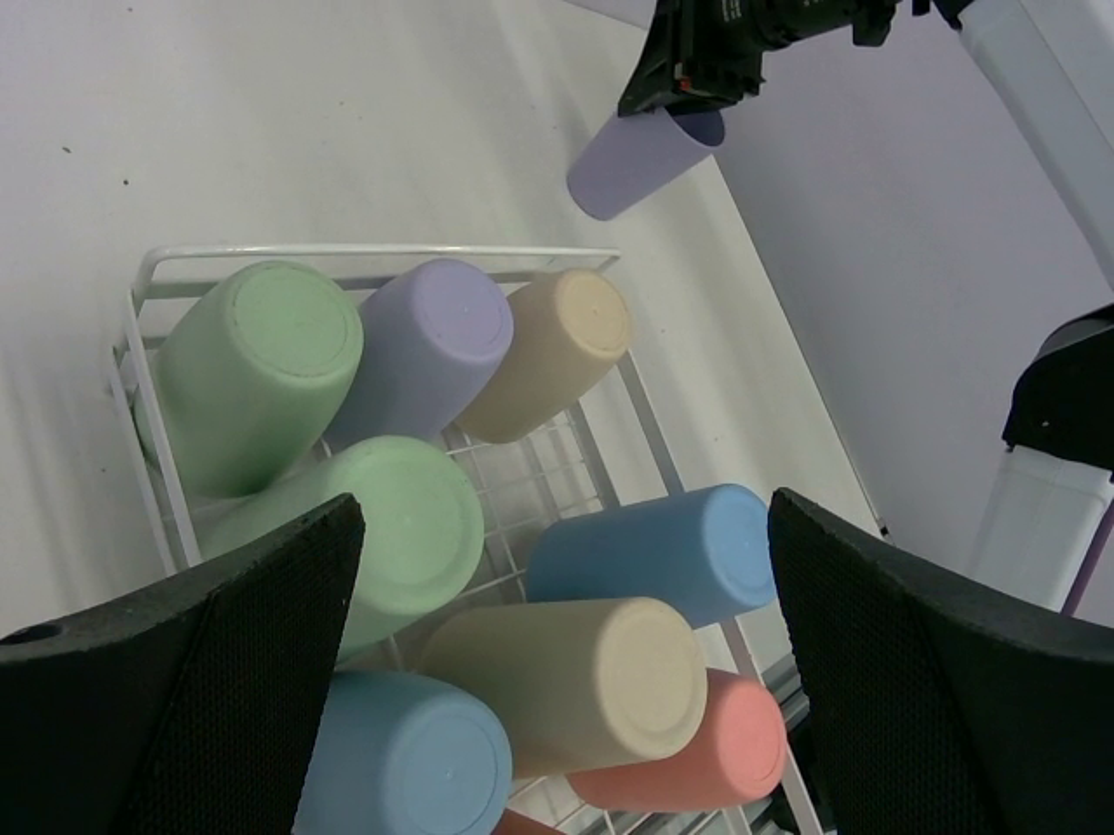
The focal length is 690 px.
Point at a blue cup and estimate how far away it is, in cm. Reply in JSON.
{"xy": [693, 548], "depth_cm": 31.1}
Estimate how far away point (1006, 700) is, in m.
0.067
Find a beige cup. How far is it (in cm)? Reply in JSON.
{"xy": [594, 682], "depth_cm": 24.8}
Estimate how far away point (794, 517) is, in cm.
13.1
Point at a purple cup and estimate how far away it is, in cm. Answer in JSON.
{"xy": [636, 155], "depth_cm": 55.6}
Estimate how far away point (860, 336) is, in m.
0.805
